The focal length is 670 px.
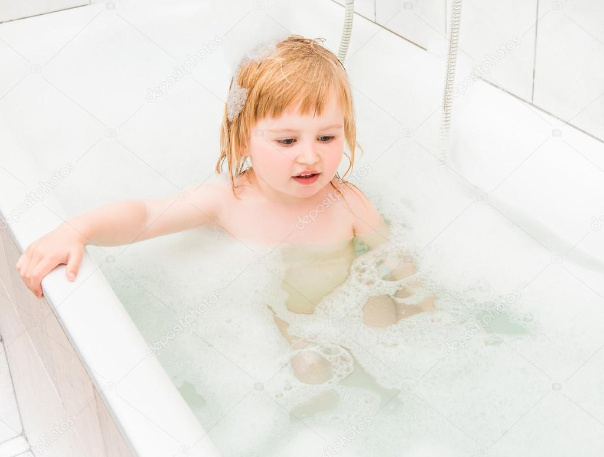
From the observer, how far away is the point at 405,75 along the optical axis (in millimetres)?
1280

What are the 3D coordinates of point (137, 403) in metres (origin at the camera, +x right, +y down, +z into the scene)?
(-0.16, 0.17, 0.64)

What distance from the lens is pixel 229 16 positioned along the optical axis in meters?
1.53

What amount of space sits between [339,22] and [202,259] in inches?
23.5

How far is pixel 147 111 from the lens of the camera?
4.76ft

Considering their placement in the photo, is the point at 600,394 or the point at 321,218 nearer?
the point at 600,394

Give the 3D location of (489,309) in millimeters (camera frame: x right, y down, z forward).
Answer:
(302, 132, 1076)

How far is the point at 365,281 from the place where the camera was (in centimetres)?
113

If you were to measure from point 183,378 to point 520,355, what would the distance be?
0.50 meters

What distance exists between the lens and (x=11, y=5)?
1479mm

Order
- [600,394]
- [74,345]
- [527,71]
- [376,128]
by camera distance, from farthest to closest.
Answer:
1. [376,128]
2. [527,71]
3. [600,394]
4. [74,345]

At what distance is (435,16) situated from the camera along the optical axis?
1.25 m

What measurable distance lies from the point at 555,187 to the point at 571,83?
16 centimetres

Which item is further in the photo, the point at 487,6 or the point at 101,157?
the point at 101,157

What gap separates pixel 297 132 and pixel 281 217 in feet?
0.66

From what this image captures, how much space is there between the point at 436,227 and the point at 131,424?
0.73 meters

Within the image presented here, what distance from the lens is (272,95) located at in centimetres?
99

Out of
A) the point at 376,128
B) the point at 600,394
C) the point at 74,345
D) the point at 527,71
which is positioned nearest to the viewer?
the point at 74,345

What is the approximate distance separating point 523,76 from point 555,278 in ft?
1.11

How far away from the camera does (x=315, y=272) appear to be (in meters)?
1.14

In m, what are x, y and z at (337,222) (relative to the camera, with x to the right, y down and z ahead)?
(0.06, -0.01, 1.16)

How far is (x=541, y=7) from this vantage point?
1030 mm
